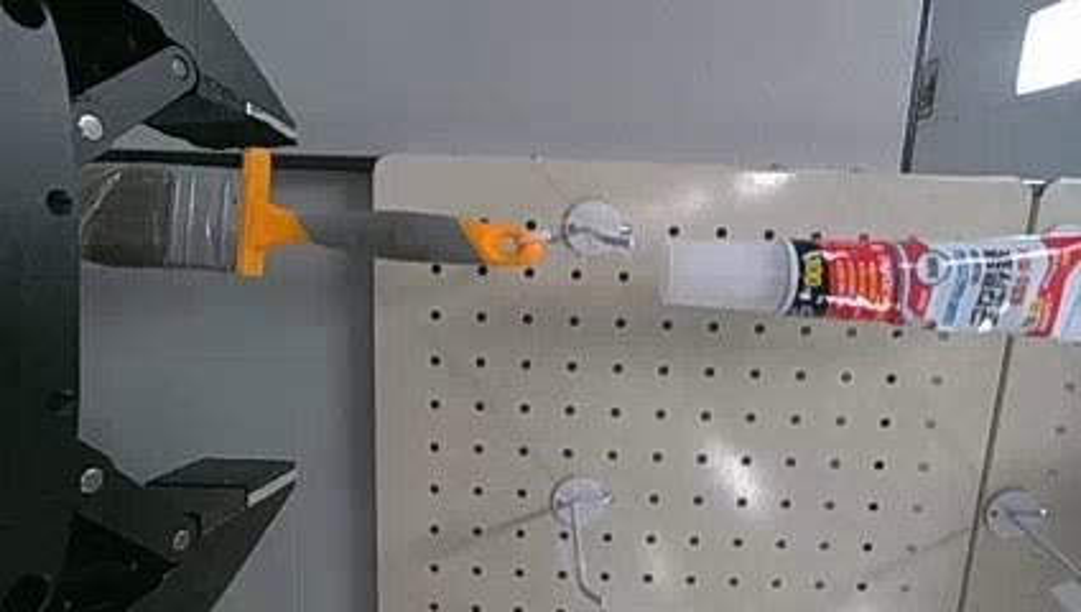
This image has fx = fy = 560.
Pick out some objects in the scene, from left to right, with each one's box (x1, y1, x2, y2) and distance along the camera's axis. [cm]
1. orange and gray paintbrush: [82, 150, 632, 278], 26.7 cm
2. beige pegboard: [375, 156, 1030, 612], 35.6 cm
3. metal pegboard hook: [551, 477, 614, 609], 35.8 cm
4. white sealant tube: [660, 232, 1081, 342], 23.7 cm
5. beige pegboard: [966, 181, 1081, 612], 35.2 cm
6. metal pegboard hook: [984, 490, 1081, 581], 35.7 cm

